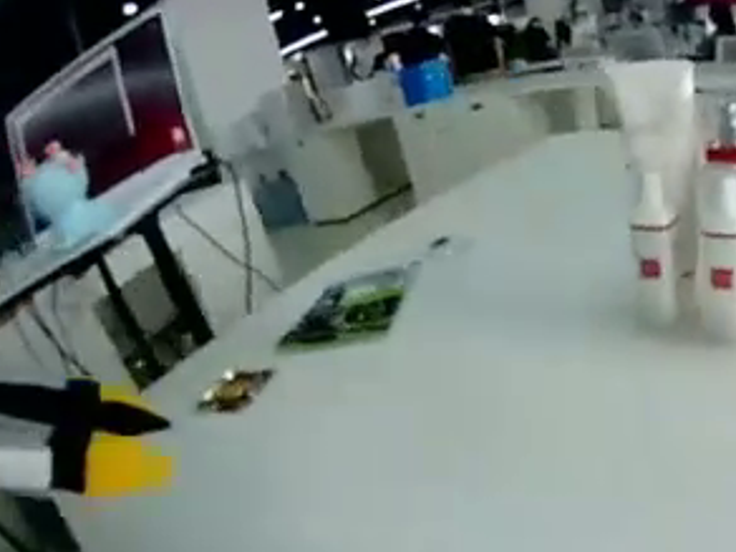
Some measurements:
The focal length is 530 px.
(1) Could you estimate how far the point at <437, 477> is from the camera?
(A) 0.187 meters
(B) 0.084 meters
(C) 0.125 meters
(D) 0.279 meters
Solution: D
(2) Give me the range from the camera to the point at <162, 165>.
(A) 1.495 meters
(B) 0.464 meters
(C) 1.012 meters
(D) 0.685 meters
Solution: D
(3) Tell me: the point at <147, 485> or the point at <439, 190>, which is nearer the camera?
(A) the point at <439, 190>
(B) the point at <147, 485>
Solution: B
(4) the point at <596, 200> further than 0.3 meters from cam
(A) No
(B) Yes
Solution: B
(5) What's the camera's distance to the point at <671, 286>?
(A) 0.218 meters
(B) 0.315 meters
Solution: B
